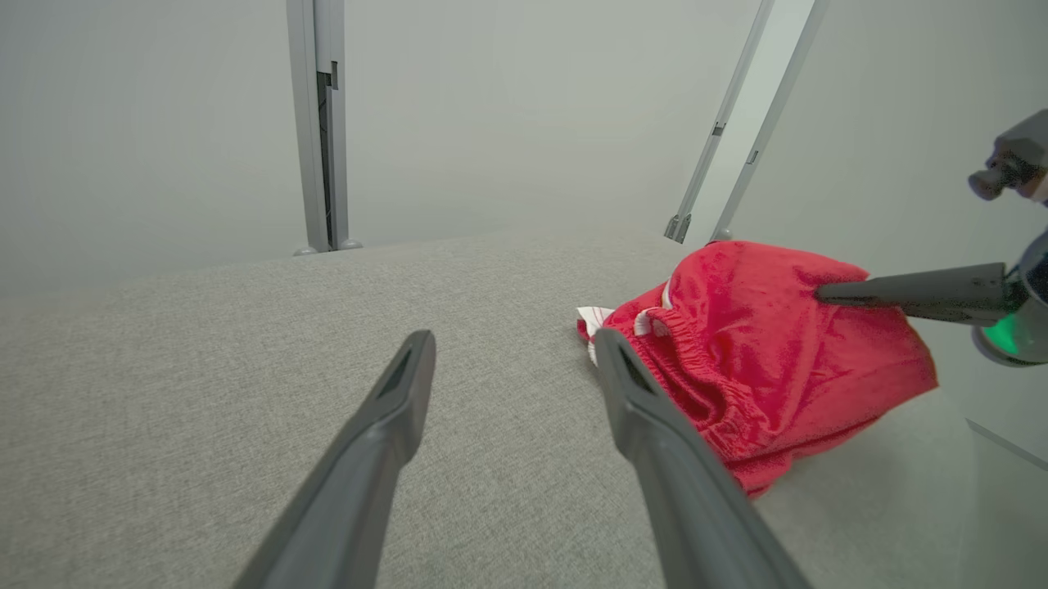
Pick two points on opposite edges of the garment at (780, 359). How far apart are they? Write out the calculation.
Actual size ≈ 13.9 cm
Opposite edges: (701, 249), (840, 442)
Size in the image = √((840 - 701)² + (442 - 249)²) = 238 px
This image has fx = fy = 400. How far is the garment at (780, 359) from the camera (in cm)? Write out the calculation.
Distance = focal length · actual size / size in the image = 400 · 13.9 / 238 = 23.4 cm
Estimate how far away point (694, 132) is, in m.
1.035
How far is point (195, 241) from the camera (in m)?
0.515
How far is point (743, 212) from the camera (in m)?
1.036
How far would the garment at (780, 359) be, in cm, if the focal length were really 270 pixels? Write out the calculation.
Distance = focal length · actual size / size in the image = 270 · 13.9 / 238 = 15.8 cm
